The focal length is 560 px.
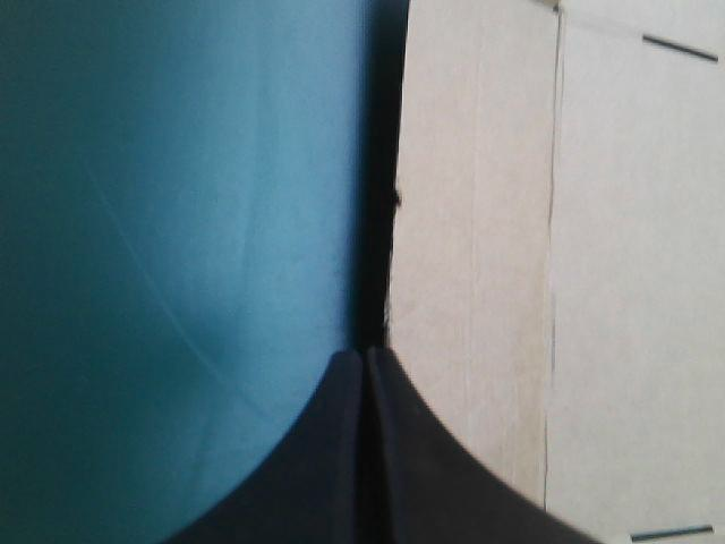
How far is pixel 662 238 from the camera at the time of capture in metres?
0.313

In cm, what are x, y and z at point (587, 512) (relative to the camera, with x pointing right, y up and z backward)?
(11.7, -13.7, -28.7)

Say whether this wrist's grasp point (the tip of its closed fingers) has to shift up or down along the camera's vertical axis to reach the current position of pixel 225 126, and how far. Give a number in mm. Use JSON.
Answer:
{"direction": "up", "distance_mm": 81}

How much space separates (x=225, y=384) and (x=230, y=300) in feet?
0.111

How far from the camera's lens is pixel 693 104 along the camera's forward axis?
1.070 feet

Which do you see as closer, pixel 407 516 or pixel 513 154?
pixel 407 516

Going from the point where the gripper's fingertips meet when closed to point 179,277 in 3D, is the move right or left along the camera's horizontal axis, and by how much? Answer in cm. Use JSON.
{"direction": "left", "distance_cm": 7.3}

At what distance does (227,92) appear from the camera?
0.237 m

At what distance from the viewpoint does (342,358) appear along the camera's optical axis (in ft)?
0.364

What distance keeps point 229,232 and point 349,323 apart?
0.215 feet

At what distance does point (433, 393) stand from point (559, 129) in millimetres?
151

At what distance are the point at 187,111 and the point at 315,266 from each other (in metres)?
0.083

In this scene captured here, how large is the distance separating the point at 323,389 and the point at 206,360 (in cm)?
14.1

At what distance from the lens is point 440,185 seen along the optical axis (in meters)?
0.268

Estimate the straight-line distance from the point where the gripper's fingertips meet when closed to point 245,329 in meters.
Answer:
0.121

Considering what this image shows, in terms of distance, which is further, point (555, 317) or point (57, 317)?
point (555, 317)

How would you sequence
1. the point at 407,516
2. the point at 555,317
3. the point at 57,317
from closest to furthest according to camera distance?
the point at 407,516 → the point at 57,317 → the point at 555,317

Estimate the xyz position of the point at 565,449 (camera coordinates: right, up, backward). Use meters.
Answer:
(0.105, -0.104, -0.285)

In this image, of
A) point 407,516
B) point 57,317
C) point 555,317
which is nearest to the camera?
point 407,516

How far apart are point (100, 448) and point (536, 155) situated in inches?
9.30

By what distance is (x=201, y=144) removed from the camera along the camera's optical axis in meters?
0.231

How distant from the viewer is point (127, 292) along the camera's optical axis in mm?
217

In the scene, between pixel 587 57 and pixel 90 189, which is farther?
pixel 587 57

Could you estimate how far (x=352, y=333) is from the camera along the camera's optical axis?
0.248m

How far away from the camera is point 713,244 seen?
326 millimetres

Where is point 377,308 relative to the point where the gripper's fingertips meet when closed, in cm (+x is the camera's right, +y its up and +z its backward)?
(0.7, 0.2, -13.2)

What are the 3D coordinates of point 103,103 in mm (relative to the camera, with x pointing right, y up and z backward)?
(-99, 55, -219)
